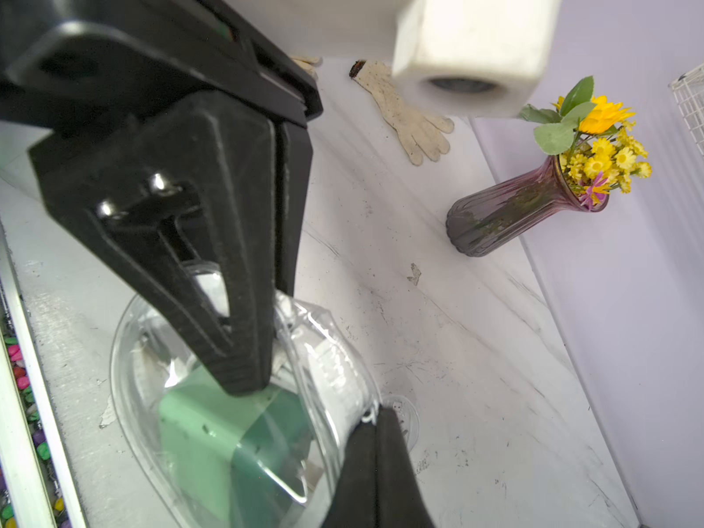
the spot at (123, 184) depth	3.2 inches.
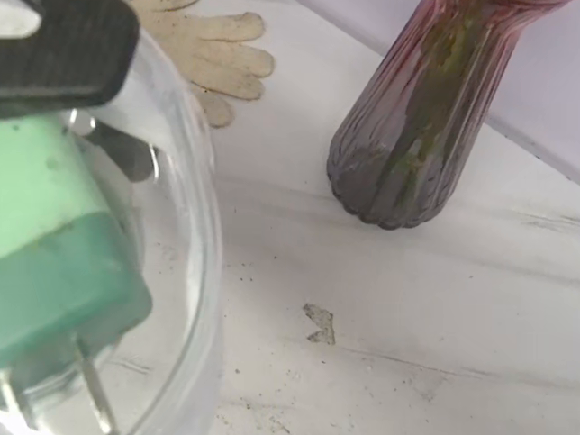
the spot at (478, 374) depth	18.4 inches.
